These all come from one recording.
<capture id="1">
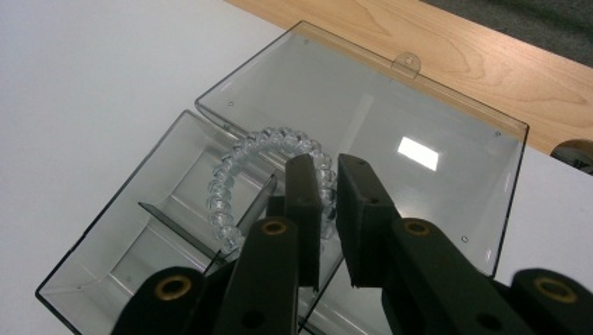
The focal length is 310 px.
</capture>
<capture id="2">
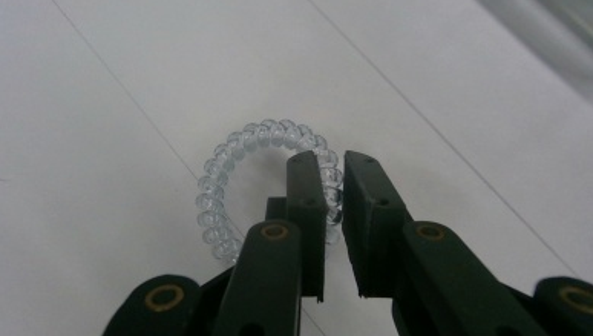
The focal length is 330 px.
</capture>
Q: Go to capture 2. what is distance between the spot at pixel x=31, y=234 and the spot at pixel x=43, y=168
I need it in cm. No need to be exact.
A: 3 cm
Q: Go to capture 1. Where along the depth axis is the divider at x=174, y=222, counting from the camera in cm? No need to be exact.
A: 20 cm
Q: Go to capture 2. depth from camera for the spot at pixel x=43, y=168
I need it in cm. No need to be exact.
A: 14 cm
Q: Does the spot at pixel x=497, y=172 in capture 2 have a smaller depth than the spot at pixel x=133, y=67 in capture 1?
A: yes
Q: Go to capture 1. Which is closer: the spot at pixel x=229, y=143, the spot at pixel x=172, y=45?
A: the spot at pixel x=229, y=143
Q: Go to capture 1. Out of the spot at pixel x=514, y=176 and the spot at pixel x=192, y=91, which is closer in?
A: the spot at pixel x=514, y=176
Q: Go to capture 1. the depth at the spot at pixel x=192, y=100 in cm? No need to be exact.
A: 23 cm
